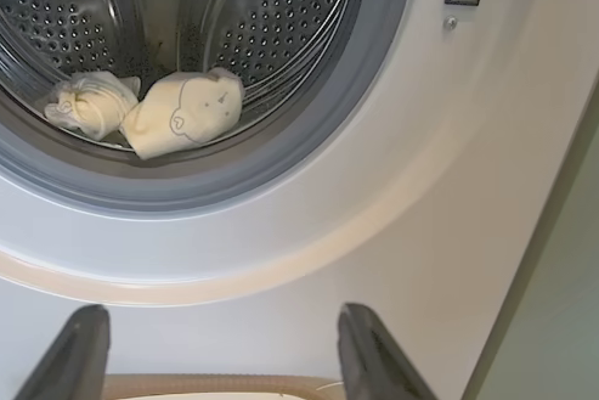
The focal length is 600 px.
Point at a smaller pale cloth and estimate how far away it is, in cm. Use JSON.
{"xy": [186, 111], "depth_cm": 48.0}
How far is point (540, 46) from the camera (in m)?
0.363
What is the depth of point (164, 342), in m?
0.516
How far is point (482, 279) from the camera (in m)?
0.477
